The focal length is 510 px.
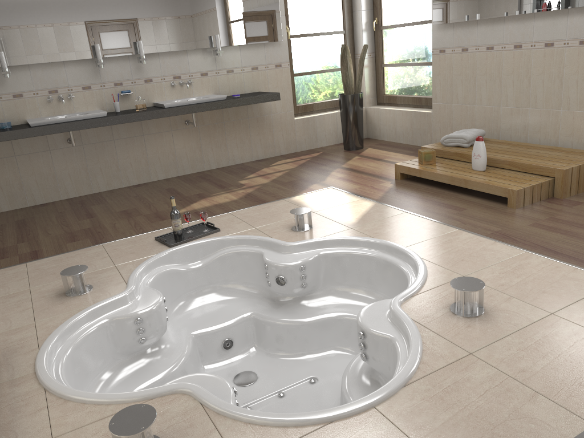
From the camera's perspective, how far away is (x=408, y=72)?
19.8 ft

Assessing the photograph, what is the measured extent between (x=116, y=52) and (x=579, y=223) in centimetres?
424

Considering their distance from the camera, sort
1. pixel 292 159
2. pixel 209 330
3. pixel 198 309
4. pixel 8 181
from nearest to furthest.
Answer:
pixel 209 330 → pixel 198 309 → pixel 8 181 → pixel 292 159

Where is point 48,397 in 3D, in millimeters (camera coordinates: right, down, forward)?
(-959, 703, 1990)

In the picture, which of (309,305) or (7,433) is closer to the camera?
(7,433)

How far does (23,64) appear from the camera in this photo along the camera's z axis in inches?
179

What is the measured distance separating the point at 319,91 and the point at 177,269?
3800mm

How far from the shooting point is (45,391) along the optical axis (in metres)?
2.03

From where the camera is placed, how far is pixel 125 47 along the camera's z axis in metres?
4.93

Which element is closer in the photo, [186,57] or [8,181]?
[8,181]

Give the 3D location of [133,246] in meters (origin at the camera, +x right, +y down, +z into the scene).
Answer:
(-1.11, 0.19, 3.56)

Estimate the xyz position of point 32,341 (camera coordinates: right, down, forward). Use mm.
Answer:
(-1245, 586, 2424)

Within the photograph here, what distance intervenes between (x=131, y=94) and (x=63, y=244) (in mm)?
2022

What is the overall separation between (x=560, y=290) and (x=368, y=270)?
3.71 feet

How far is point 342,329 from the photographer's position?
3.18 metres

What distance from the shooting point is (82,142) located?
5018 millimetres

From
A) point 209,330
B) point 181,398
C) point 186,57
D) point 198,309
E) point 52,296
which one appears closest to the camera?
point 181,398

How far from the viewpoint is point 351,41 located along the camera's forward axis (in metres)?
6.44

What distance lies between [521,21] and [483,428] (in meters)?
3.92

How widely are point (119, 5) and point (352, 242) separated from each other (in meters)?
3.36

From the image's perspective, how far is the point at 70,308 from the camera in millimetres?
2724

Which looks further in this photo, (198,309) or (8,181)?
(8,181)

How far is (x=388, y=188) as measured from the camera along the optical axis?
4333 millimetres
